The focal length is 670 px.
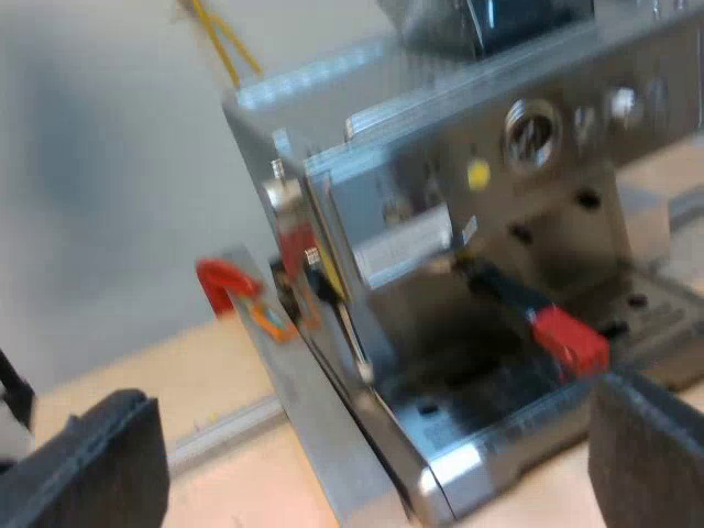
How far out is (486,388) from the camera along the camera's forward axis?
574 millimetres

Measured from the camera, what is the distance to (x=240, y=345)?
33.12 inches

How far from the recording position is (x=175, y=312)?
45.98 inches

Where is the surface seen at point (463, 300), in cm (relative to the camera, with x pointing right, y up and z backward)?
(9.5, -1.9, -61.4)

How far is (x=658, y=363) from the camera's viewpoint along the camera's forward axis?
0.551 m

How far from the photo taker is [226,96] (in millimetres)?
593

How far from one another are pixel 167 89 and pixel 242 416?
60.2cm

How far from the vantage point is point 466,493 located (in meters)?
0.518

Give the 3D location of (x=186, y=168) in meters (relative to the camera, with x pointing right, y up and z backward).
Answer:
(-0.290, 0.186, -1.112)

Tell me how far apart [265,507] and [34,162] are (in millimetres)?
703

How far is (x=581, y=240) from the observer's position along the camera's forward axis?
2.103 feet

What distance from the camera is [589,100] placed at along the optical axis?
0.444m

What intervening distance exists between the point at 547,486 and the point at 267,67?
32.20 inches

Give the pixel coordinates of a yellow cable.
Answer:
(216, 43)

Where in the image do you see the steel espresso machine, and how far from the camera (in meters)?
[484,187], 0.438 meters

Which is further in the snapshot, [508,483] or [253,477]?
[253,477]

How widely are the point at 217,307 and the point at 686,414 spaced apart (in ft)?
2.819

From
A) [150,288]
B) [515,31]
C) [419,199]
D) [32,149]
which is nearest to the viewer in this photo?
[419,199]

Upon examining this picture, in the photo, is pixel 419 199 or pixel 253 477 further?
pixel 253 477
